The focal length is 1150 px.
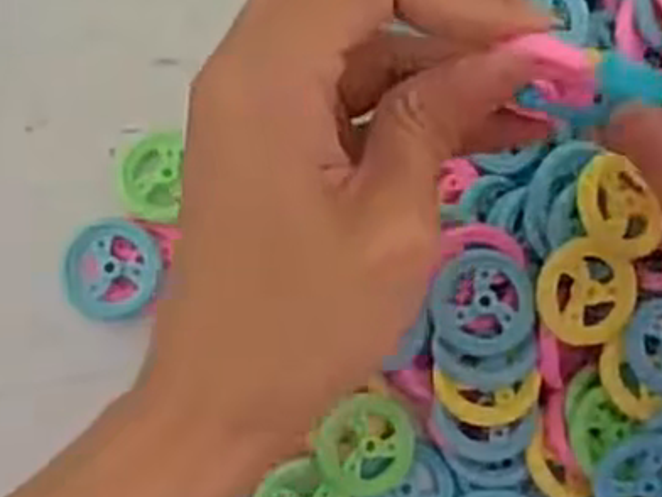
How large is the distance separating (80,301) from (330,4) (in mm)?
138

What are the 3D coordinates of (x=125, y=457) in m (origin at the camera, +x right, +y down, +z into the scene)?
(-0.045, 0.046, 0.253)

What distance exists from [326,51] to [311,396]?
7.3 centimetres

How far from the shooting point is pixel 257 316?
24.5cm

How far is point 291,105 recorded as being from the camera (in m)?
0.244

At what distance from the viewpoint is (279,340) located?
0.803 feet

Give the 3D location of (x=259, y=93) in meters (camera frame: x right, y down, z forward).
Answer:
(-0.015, -0.033, 0.247)

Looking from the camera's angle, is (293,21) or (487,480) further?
(487,480)

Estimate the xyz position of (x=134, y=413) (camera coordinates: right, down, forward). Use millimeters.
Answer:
(-44, 37, 255)

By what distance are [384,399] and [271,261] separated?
105mm

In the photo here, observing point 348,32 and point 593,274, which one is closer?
point 348,32

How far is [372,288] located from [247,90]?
50 millimetres

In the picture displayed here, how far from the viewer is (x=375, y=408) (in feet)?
1.105

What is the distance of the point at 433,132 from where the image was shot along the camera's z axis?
264 millimetres

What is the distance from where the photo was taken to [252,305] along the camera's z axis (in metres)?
0.246

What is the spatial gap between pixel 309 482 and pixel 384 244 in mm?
113

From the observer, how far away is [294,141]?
0.244m

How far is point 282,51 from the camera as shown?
0.246m

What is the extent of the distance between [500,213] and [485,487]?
0.265 feet

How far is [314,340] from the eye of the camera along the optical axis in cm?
24.5

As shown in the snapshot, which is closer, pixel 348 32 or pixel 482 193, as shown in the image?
pixel 348 32
